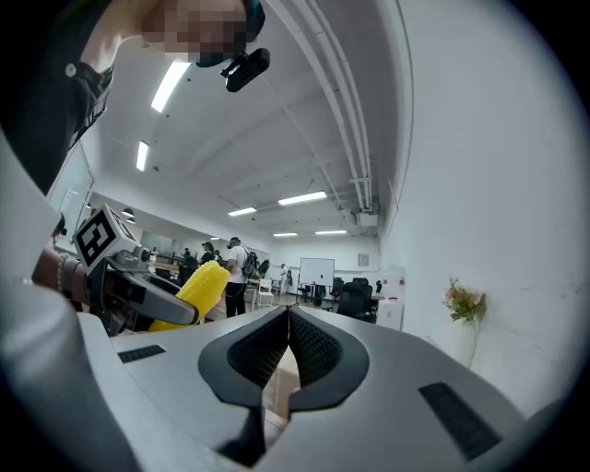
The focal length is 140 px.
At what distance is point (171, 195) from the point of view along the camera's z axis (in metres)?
4.083

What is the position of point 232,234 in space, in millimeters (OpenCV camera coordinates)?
(-2562, -2, 5477)

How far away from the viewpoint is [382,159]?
2.422m

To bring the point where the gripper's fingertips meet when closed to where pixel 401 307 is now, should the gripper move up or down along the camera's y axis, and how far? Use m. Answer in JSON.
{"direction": "down", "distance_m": 0.811}

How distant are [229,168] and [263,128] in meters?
1.666

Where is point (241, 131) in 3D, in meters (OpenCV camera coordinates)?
(-1.099, -2.130, 2.365)

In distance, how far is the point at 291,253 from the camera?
222.85 inches

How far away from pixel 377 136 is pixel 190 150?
4.306 metres

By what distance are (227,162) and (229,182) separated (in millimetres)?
921

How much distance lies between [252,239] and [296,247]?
75.35 inches

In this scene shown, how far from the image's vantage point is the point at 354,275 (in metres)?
5.281

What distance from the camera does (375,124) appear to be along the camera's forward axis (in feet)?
5.895

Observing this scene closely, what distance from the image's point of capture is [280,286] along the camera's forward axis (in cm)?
530.2

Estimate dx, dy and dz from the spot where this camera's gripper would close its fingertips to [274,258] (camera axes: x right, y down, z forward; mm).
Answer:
(-824, 932, 5506)

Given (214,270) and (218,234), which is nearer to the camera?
(214,270)

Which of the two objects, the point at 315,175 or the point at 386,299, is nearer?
the point at 386,299

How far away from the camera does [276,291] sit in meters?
5.338

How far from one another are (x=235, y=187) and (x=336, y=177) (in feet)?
10.373

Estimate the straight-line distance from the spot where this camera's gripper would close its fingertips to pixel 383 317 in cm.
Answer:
191.3

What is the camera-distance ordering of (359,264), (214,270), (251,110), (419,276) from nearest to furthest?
(214,270)
(419,276)
(251,110)
(359,264)

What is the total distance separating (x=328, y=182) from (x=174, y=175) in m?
5.066

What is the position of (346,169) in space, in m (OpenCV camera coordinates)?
(1.245, -1.580, 3.045)

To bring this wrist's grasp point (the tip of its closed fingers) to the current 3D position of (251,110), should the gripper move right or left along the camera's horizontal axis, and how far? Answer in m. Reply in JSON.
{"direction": "left", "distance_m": 0.769}

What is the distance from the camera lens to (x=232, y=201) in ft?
16.828

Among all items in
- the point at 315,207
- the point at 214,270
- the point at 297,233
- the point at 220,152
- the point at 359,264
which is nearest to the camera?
the point at 214,270

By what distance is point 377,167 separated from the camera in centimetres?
268.4
